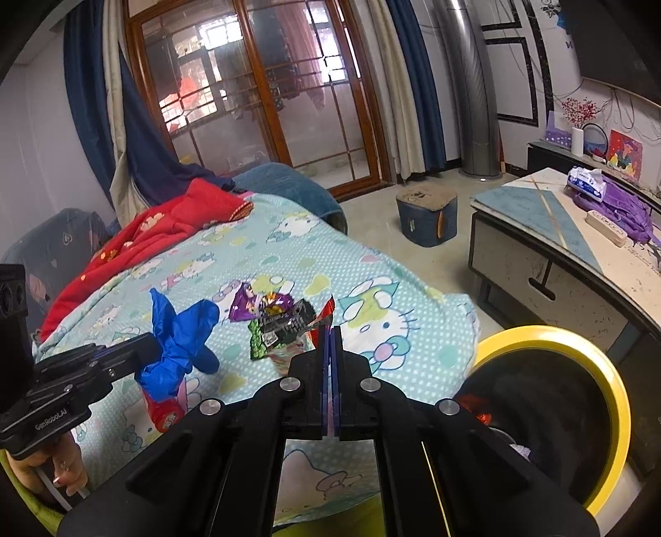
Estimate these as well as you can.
Between pixel (317,388) and pixel (188,246), the nearer to the camera turns out to be pixel (317,388).
In terms of distance to the camera, between pixel (278,70) and pixel (503,450) the larger belongs to pixel (278,70).
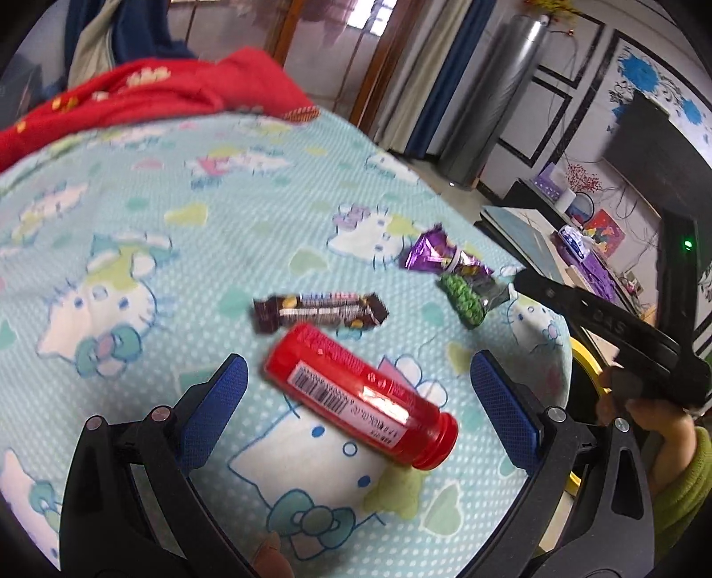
Between pixel (440,337) and pixel (230,179), the nearer to the camera turns out to be pixel (440,337).
In terms of distance to the camera, between pixel (478,109) and pixel (521,303) the larger belongs to pixel (478,109).
